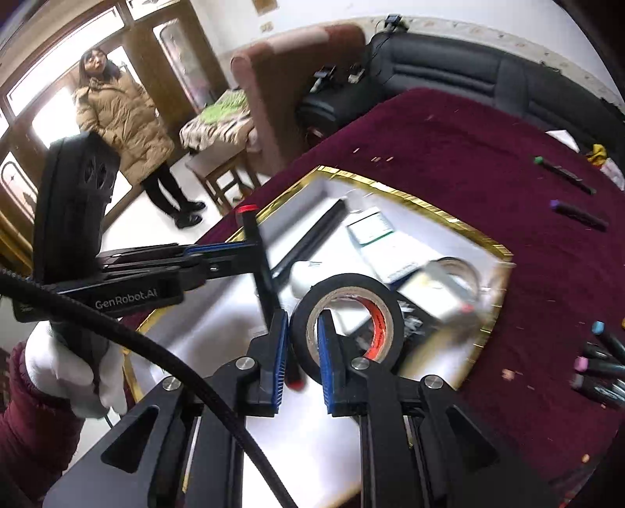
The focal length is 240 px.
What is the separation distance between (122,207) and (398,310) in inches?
112.89

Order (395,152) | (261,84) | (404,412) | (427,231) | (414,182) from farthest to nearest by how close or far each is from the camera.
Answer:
(261,84)
(395,152)
(414,182)
(427,231)
(404,412)

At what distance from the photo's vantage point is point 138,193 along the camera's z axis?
2142 millimetres

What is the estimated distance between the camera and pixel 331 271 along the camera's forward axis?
17.7 centimetres

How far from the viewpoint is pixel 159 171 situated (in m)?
1.210

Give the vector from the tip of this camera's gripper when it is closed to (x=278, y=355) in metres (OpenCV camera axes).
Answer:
(-0.009, -0.001, -0.046)

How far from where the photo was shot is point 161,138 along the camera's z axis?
3.643ft

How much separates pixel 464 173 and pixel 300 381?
0.966 feet

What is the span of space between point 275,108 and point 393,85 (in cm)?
67.2

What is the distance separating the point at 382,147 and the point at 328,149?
7.9 cm

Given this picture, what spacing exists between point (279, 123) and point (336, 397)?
4.176 feet

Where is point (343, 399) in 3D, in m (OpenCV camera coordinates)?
(0.013, 0.043, 0.063)

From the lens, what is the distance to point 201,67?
192.5cm

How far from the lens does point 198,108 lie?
2213 mm

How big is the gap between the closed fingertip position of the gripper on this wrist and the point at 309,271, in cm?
5.7

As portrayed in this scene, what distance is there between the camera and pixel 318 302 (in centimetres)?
11.6

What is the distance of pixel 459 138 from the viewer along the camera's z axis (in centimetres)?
27.7

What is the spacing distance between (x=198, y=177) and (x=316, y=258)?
1.074m

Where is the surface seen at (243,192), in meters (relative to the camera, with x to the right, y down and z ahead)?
(-0.343, -0.389, 1.373)

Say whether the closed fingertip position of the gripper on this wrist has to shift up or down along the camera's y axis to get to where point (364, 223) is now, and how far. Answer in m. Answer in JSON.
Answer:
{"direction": "up", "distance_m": 0.065}

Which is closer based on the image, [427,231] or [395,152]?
[427,231]

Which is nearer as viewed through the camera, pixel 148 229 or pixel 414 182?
pixel 414 182

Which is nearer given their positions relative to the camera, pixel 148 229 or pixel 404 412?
pixel 404 412

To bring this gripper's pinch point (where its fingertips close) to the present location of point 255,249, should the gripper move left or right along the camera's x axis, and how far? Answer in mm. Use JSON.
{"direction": "left", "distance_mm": 29}

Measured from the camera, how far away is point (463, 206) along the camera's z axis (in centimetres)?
21.2

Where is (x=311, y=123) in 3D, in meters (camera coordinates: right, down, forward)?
(0.057, -0.697, 1.111)

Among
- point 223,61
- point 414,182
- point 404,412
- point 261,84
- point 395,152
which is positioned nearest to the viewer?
point 404,412
